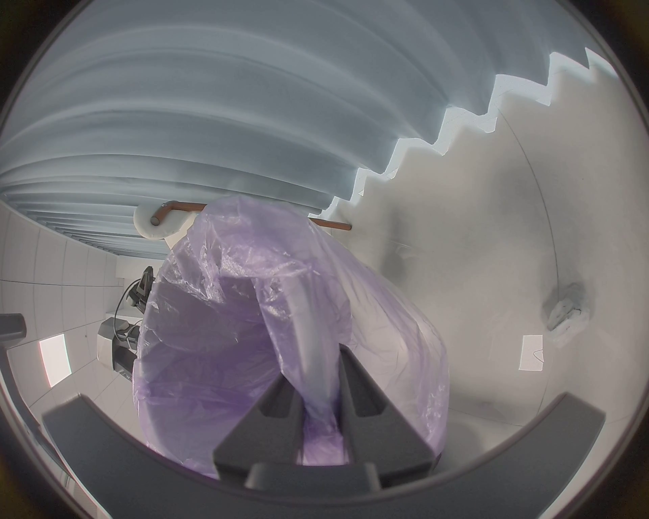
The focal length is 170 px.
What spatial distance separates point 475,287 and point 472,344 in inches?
5.29

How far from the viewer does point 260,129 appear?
1.458 ft

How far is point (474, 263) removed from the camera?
334 mm

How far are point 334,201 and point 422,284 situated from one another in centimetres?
58.9

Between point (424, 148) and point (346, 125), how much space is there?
0.838 ft

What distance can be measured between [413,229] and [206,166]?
2.432ft

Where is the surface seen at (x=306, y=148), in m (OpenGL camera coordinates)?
(-0.060, 0.375, -0.527)

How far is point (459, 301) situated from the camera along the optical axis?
352mm

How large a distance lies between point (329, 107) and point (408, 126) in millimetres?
214

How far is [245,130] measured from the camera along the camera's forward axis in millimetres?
432

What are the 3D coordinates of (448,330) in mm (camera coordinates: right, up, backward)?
(312, -175, -364)

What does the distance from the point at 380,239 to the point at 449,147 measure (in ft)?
1.201

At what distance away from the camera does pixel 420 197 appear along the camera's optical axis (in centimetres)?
46.9

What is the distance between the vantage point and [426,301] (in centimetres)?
42.9

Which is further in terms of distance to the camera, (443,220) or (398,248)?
(398,248)

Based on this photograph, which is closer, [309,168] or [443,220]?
[443,220]

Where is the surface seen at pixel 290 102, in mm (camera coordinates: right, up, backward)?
(-79, 374, -323)

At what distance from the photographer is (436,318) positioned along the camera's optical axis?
0.397m

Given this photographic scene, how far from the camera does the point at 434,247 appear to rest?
427 millimetres

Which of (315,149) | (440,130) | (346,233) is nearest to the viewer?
(440,130)

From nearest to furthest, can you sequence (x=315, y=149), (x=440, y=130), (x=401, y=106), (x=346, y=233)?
1. (x=401, y=106)
2. (x=440, y=130)
3. (x=315, y=149)
4. (x=346, y=233)

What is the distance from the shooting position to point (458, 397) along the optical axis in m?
0.290

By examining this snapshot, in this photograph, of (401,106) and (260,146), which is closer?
(401,106)
